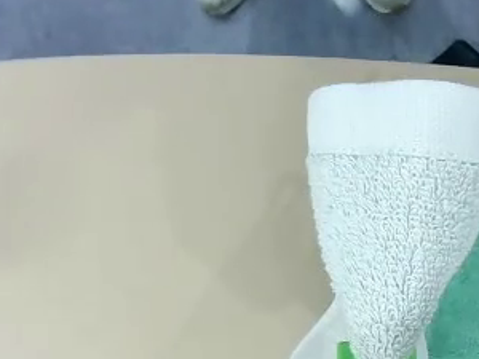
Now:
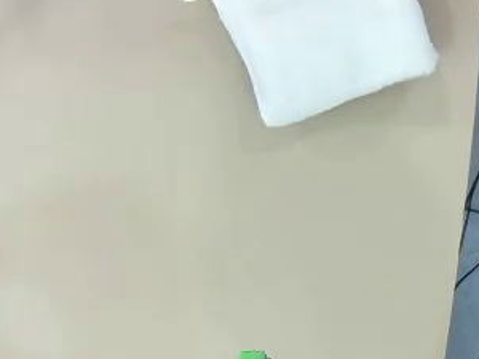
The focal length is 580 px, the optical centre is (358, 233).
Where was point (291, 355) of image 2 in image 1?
out of view
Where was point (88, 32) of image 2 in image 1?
[97, 235]
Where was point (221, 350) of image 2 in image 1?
out of view
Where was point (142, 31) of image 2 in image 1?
[185, 243]
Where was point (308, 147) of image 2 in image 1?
out of view
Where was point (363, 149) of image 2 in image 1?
out of view
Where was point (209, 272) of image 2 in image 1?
out of view
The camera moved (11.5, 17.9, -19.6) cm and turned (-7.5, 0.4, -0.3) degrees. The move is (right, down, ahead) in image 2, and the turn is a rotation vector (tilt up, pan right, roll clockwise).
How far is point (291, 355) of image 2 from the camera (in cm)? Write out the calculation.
Same point in image 1: out of view, so can't triangulate
Estimated depth ≈ 63.8 cm
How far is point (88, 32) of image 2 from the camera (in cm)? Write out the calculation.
Same point in image 1: (97, 235)
Lens distortion: too large to triangulate
Estimated depth ≈ 58.9 cm
